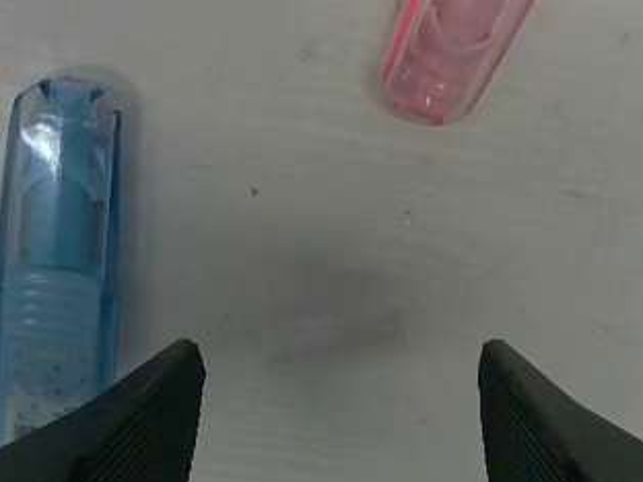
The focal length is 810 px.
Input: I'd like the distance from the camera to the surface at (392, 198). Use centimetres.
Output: approximately 17.7 centimetres
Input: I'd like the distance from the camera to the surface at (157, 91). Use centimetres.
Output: approximately 16.5 centimetres
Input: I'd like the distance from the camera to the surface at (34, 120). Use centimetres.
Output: approximately 15.7 centimetres
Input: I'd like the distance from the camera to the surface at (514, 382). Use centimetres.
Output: approximately 12.2 centimetres
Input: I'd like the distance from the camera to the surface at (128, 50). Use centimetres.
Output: approximately 16.2 centimetres
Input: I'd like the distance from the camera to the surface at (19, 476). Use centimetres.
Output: approximately 8.6 centimetres
